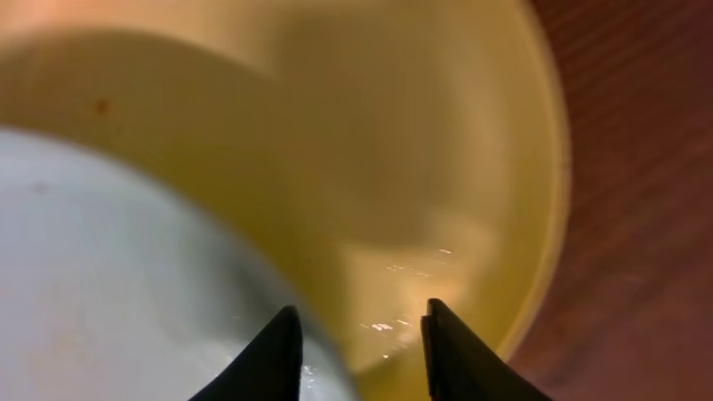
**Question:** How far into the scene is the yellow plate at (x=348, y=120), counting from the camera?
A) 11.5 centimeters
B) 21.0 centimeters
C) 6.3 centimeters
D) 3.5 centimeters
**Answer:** A

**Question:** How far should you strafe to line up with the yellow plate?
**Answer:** 0.2 centimeters left

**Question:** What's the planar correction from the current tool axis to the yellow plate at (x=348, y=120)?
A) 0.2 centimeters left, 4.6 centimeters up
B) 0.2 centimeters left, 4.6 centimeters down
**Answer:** A

